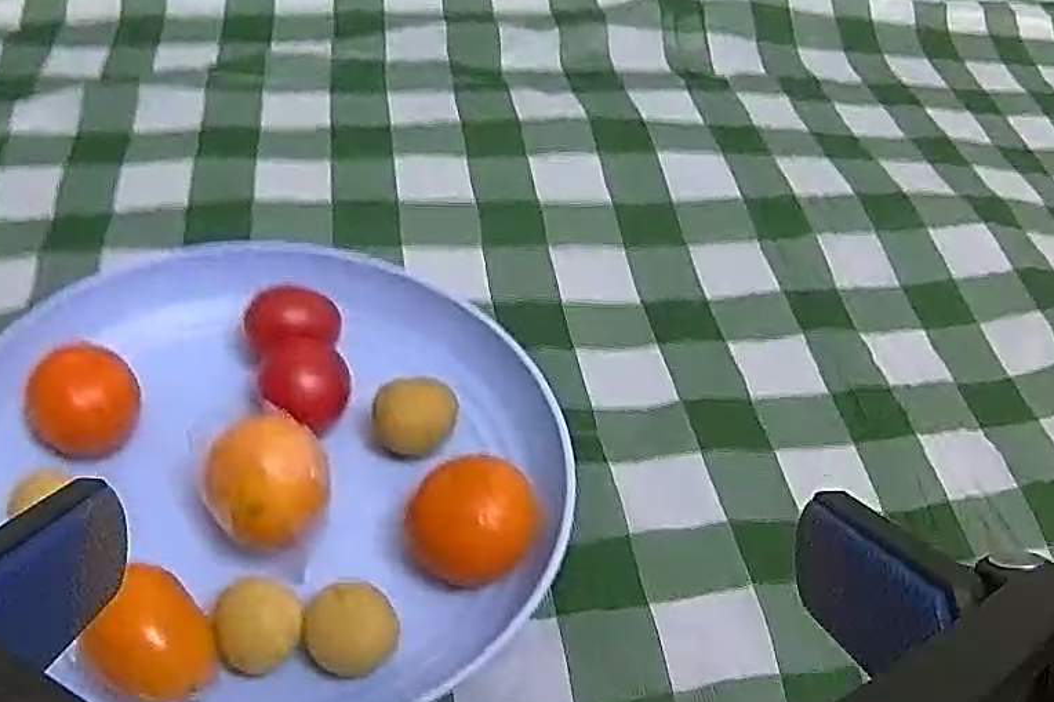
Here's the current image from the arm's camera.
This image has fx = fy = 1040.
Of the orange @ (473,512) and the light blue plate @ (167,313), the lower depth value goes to the orange.
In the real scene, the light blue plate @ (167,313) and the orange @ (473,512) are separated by 15.0 cm, point to point.
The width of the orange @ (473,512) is 3.6 cm.
